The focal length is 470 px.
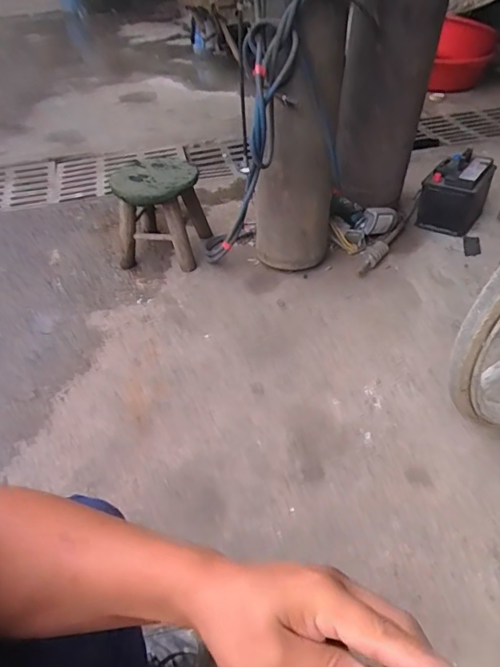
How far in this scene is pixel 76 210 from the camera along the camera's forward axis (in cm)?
177.6

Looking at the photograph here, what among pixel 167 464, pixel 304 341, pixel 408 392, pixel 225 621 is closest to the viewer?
pixel 225 621

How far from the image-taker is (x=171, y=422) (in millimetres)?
1063

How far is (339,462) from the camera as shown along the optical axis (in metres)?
0.967

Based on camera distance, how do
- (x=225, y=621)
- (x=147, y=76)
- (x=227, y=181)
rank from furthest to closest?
(x=147, y=76) > (x=227, y=181) > (x=225, y=621)

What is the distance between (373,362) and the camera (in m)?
1.145

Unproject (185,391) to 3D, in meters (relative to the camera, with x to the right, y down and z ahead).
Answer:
(-0.152, 0.137, 1.113)

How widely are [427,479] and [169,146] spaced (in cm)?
181.8

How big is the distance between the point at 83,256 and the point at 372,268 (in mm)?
915

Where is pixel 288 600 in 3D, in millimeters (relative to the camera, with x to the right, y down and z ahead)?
(20, 141, 249)

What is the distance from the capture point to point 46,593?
309mm

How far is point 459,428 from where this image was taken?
3.312ft

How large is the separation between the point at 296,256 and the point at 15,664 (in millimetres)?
1158

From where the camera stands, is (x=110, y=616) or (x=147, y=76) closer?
(x=110, y=616)

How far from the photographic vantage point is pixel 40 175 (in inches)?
79.13

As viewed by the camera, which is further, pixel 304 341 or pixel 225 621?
pixel 304 341

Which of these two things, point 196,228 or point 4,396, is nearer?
point 4,396

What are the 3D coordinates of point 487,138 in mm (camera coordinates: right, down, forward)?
(1142, -938, 2266)

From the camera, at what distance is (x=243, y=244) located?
1572 millimetres

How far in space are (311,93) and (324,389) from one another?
69.6cm

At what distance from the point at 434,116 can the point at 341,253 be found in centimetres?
144.2

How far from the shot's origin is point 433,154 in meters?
2.097

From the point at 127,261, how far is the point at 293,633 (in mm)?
1364
